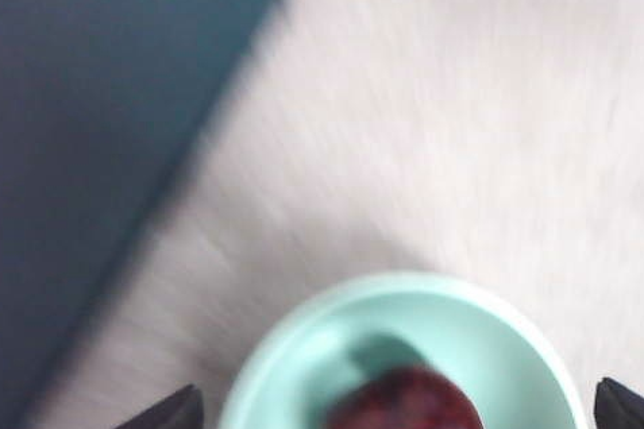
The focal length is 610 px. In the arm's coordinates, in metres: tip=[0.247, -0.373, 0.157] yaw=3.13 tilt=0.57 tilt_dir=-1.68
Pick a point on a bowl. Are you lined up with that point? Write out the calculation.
Bowl: pixel (359, 328)
Spot straight below the gripper: (390, 392)
Error right in the image: about -0.011 m
Error up in the image: about 0.025 m
Image right, in the arm's axes = (cos(yaw), sin(yaw)) = (cos(3.13), sin(3.13)) = (-1.000, 0.012)
Image up, in the arm's axes = (-sin(yaw), cos(yaw)) = (-0.012, -1.000)
Move = error right * image right + error up * image up = -0.011 * (-1.000, 0.012) + 0.025 * (-0.012, -1.000) = (0.011, -0.025) m
Goal = tip + move = (0.247, -0.373) + (0.011, -0.025) = (0.258, -0.398) m
Distance to move = sqrt(0.011^2 + (-0.025)^2) = 0.027 m
Lined up (within 0.02 m)? 0.027 >= 0.02, so no
